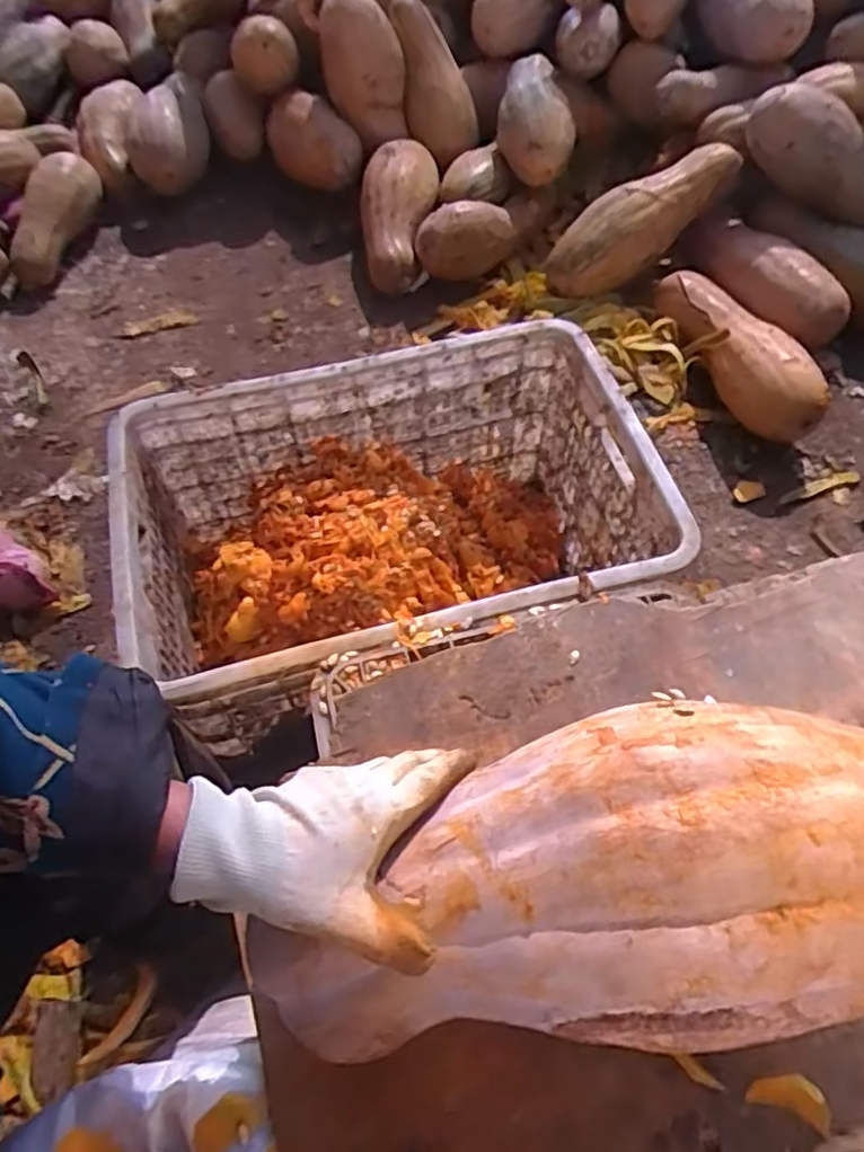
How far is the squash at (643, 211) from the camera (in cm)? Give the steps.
Endpoints: (563, 296), (718, 142)
Physical size ≈ 35.9 cm
Apparent size = √((718 - 563)² + (296 - 142)²) = 218 px
Focal length ≈ 710 px
Distance = focal length × physical size / apparent size = 710 × 35.9 / 218 = 116.9 cm
